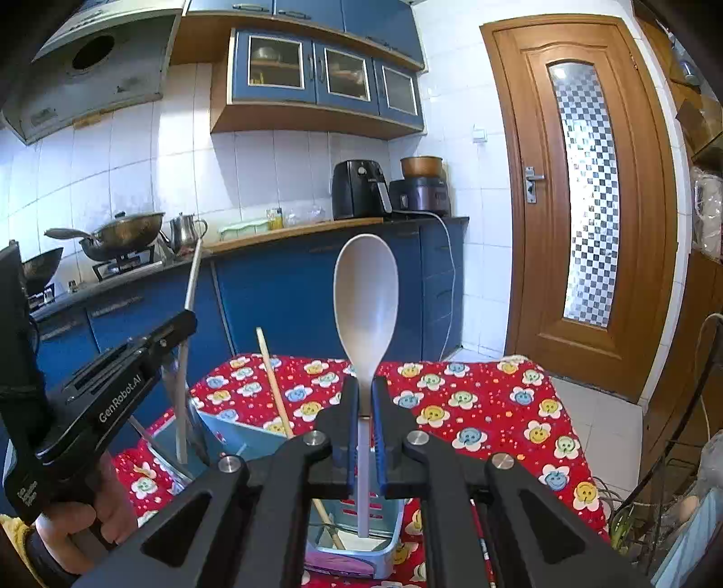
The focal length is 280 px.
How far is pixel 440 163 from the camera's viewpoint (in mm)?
1241

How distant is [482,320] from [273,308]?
1.171 m

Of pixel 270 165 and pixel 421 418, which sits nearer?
pixel 421 418

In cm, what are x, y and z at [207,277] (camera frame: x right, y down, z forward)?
(-40.2, -9.5, 63.4)

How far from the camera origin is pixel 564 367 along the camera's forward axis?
1124mm

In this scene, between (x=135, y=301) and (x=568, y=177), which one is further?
(x=568, y=177)

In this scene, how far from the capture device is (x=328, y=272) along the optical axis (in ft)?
2.885

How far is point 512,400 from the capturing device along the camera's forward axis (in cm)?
32.1

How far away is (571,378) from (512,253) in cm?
72.2

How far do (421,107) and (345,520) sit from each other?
1781mm

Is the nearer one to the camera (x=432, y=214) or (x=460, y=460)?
(x=460, y=460)

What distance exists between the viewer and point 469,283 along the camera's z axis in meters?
1.470

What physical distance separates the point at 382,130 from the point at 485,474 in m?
1.643

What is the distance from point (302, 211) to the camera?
1.070 metres

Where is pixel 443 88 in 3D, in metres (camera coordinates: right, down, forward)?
(0.456, -1.257, 1.118)

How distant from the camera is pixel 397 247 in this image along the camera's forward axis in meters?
1.069

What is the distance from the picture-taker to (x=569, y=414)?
0.923 m
